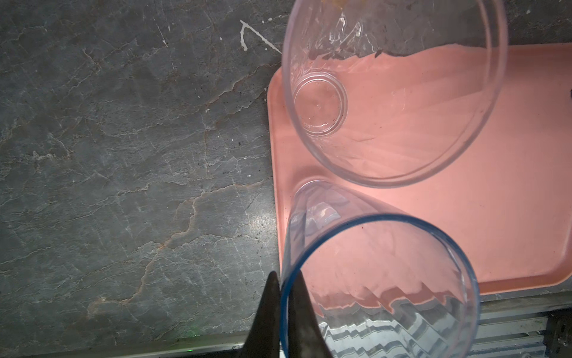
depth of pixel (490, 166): 234mm
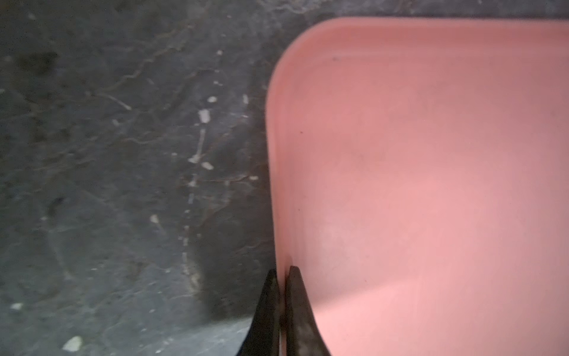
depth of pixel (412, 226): 98mm
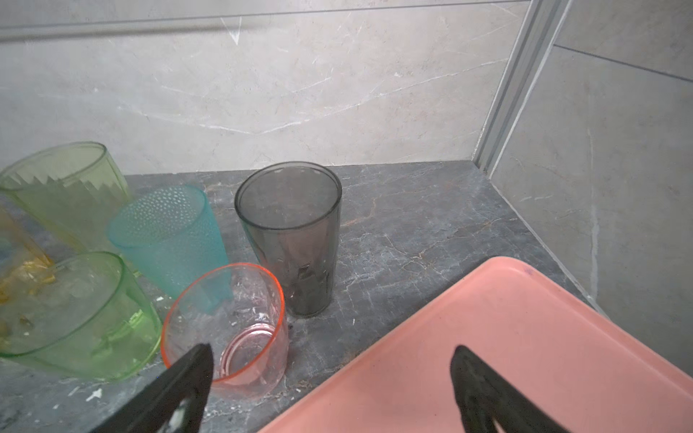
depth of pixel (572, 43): 331mm
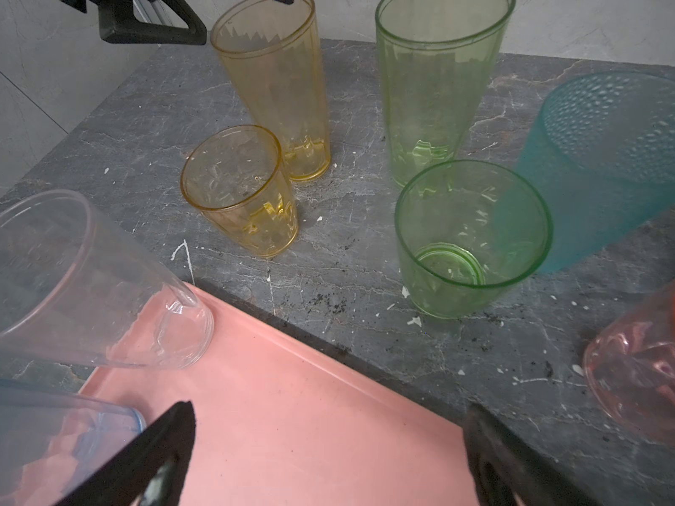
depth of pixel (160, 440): 75mm
